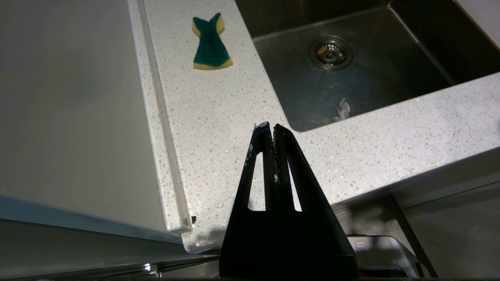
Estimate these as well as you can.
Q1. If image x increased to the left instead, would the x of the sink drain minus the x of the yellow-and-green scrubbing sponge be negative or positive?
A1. negative

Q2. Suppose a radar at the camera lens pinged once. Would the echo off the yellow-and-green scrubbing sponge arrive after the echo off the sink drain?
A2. no

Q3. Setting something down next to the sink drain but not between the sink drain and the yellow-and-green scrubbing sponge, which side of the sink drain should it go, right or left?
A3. right

